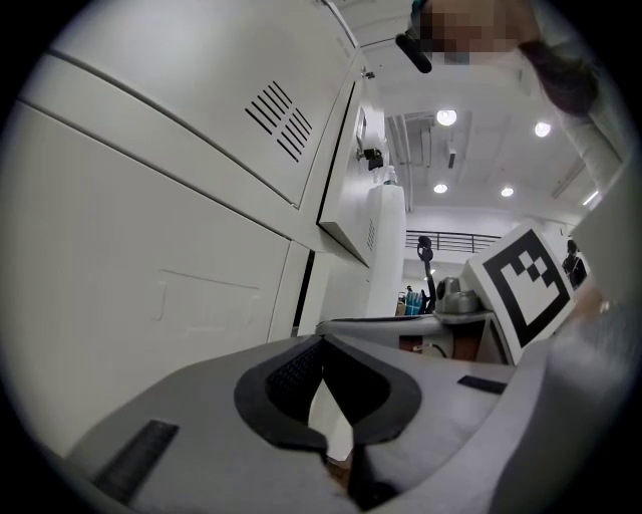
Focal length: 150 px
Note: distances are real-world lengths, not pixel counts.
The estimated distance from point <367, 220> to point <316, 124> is 7.7 in.
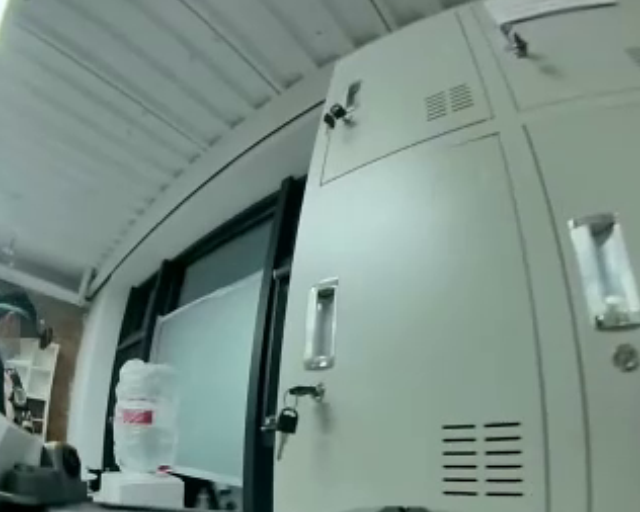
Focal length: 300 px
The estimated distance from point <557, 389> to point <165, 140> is 105.9 in.
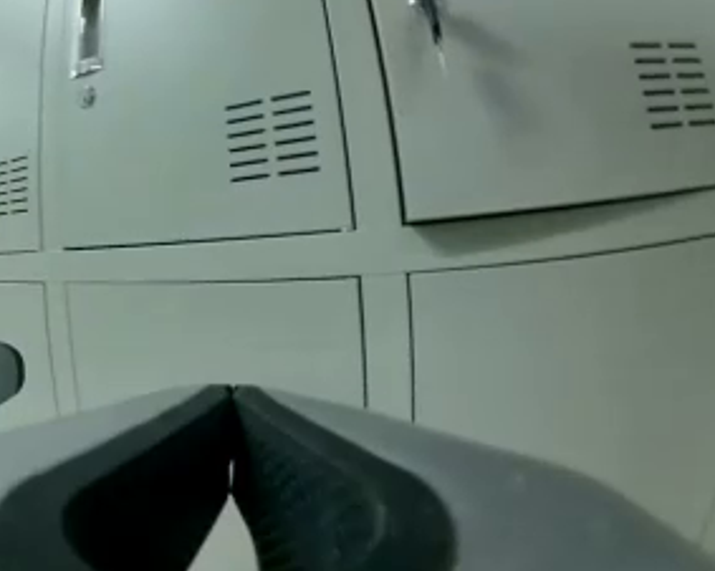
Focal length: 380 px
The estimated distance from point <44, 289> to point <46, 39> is 10.3 in.
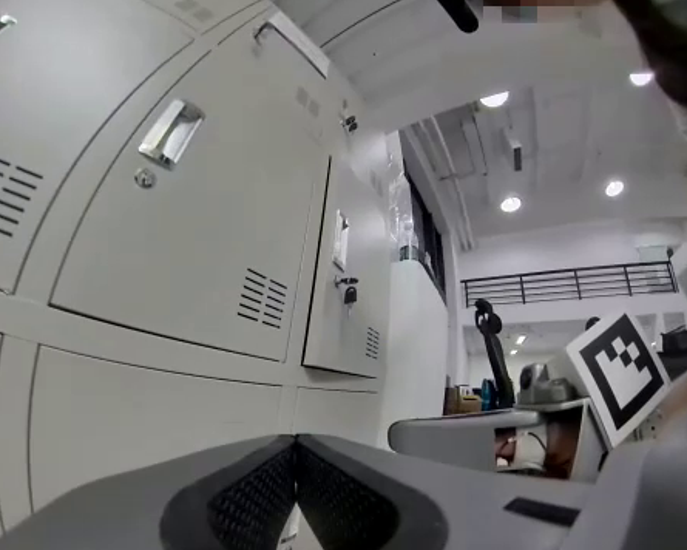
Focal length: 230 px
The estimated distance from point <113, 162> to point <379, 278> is 20.2 in.
